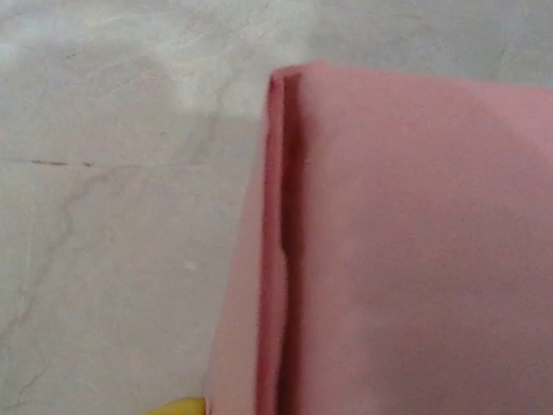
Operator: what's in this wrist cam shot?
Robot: A pink padded-looking object with a raised seam along its edge sits over a pale veined stone-like surface, with a bit of something yellow at the bottom edge.
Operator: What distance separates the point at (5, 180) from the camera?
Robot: 5.5 inches
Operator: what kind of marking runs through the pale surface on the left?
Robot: thin, darker wavy veins
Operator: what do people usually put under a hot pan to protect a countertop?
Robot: a trivet
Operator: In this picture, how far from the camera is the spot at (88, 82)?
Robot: 6.3 inches
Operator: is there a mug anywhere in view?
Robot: No, there's no mug in view.
